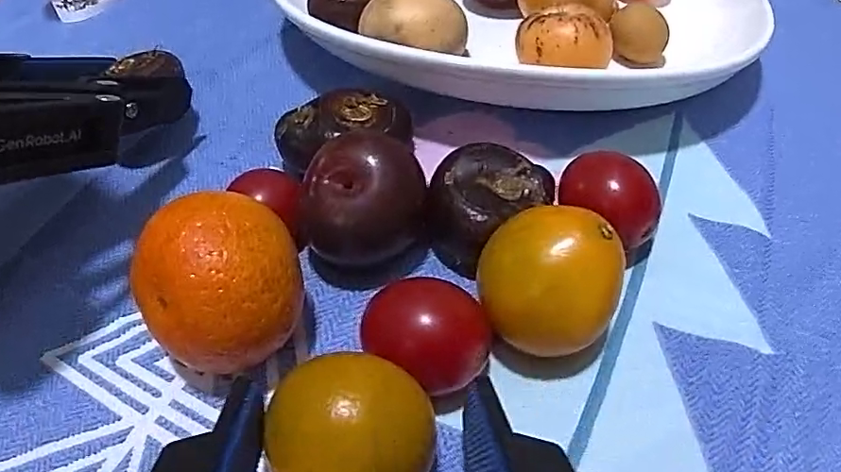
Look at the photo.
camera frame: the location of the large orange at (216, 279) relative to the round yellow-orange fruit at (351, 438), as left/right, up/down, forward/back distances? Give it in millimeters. 31 to the left / 29 up / 22 forward
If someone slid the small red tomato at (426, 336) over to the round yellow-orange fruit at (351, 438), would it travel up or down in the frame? down
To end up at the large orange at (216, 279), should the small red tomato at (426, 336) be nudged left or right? left
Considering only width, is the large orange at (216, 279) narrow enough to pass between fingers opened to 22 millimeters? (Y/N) N
